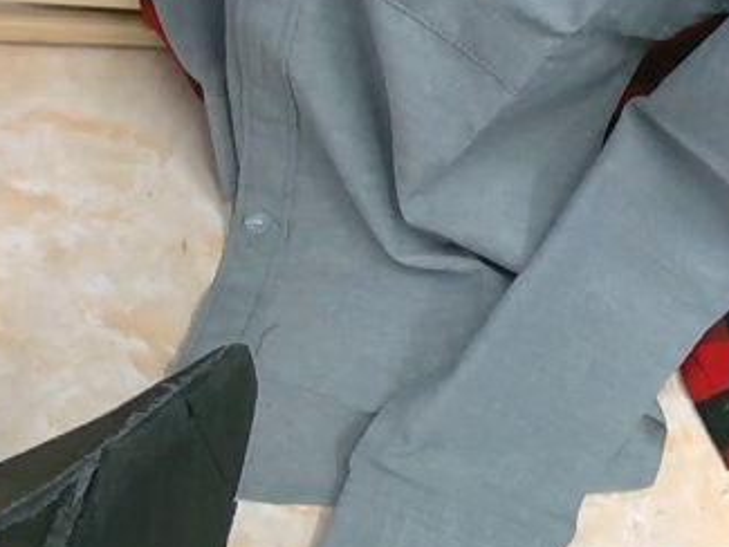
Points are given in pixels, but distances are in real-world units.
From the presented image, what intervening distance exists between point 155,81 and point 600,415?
0.30 m

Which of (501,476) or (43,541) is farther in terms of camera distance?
(501,476)

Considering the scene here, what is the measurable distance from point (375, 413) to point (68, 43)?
264mm

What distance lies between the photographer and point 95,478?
98mm

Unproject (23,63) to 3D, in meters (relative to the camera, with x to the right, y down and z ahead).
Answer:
(-0.177, -0.111, 0.486)

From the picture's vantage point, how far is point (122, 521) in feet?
0.34

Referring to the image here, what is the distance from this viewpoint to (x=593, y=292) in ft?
1.32

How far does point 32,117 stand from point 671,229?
0.33 metres

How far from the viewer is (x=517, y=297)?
0.40m

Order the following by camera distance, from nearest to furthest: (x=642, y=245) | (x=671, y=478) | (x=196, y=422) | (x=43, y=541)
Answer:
(x=43, y=541)
(x=196, y=422)
(x=642, y=245)
(x=671, y=478)

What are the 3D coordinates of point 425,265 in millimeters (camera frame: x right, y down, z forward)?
(31, -4, 441)

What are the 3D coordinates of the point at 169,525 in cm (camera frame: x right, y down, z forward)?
(-2.4, 3.2, 11.7)

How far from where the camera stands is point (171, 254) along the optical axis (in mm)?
452

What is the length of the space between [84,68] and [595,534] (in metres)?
0.36

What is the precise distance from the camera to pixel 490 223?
41.0cm

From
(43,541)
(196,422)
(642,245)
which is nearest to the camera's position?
(43,541)

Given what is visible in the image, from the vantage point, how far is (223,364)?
14.1 cm

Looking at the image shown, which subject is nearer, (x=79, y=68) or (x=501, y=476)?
(x=501, y=476)

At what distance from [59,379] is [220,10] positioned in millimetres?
190

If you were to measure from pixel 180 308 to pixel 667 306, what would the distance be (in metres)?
0.23

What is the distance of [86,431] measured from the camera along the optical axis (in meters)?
0.11

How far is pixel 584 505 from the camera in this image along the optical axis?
17.22 inches

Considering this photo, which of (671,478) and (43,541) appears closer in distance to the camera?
(43,541)
